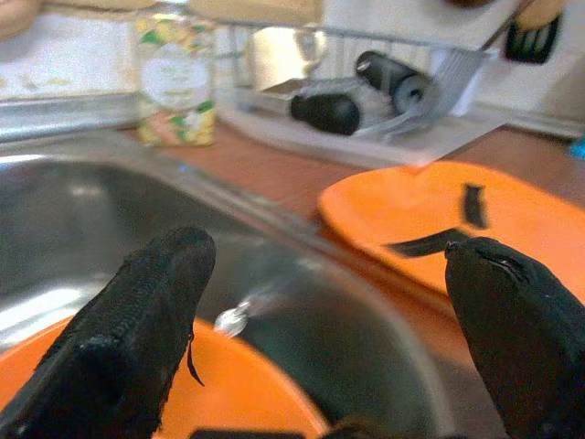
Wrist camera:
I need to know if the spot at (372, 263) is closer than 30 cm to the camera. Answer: yes
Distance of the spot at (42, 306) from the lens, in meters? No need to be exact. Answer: 0.33 m
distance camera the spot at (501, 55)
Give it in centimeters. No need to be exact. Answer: 68 cm
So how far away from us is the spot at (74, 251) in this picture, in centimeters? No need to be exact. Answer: 34 cm
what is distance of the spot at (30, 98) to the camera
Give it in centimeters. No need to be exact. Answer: 38 cm
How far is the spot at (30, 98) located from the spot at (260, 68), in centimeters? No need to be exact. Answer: 26 cm
